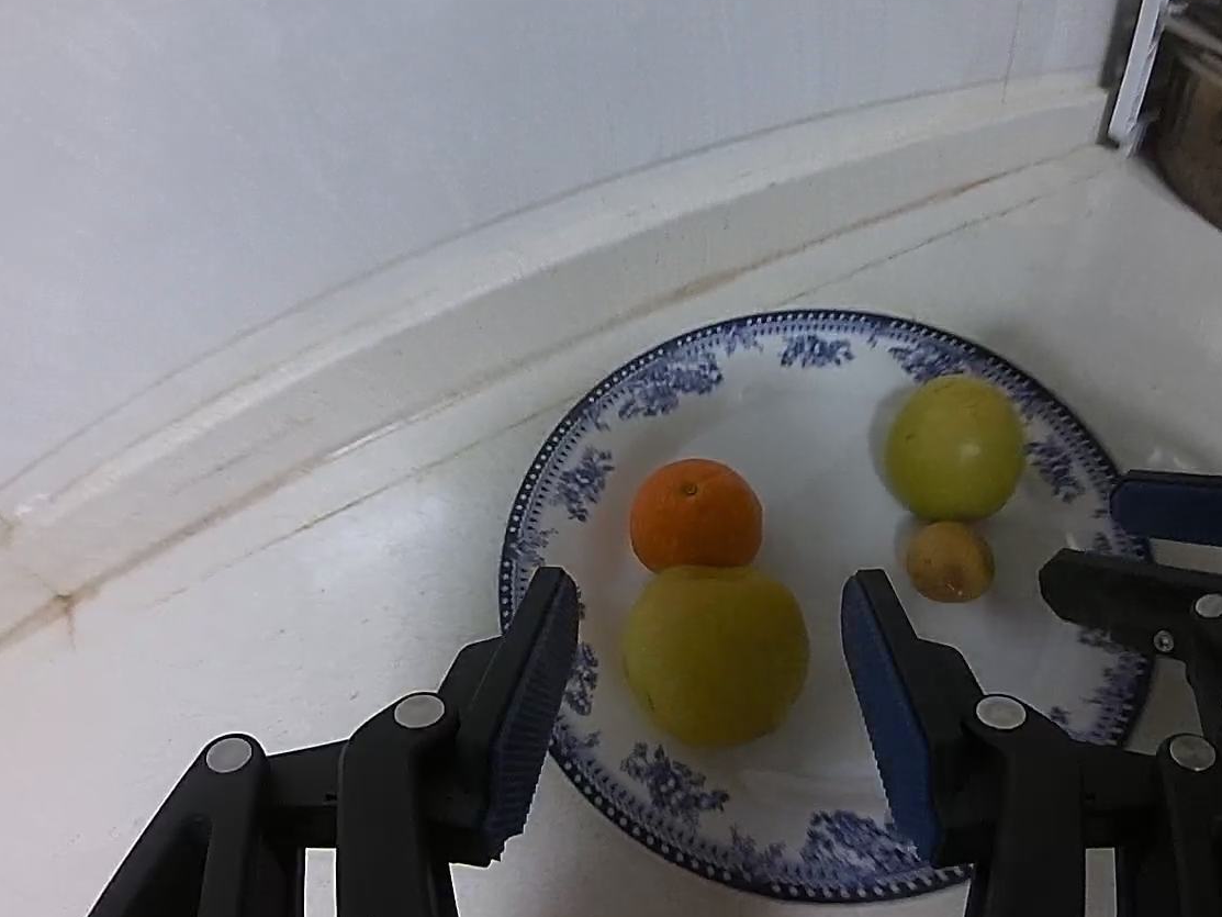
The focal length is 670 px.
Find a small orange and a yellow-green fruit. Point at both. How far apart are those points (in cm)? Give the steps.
Small orange: pixel (695, 512), depth ≈ 18.9 cm
Yellow-green fruit: pixel (714, 640), depth ≈ 15.2 cm
Difference across the image ≈ 2.6 cm
Depth difference = 18.9 − 15.2 = 3.7 cm
Straight-line distance = √(difference across the image² + depth difference²) = √(2.6² + 3.7²) = 4.5 cm
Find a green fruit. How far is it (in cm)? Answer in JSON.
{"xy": [957, 437], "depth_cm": 19.8}
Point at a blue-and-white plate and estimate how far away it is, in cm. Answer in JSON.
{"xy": [793, 398], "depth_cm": 25.4}
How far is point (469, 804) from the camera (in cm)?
6.0
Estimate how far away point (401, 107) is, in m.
0.192
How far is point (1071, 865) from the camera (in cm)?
4.8
